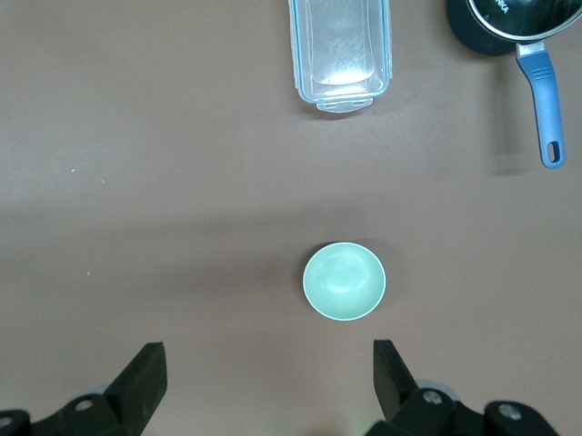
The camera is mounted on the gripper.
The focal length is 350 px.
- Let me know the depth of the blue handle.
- About 0.475 m.
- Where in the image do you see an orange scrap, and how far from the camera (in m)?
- Orange scrap not found.
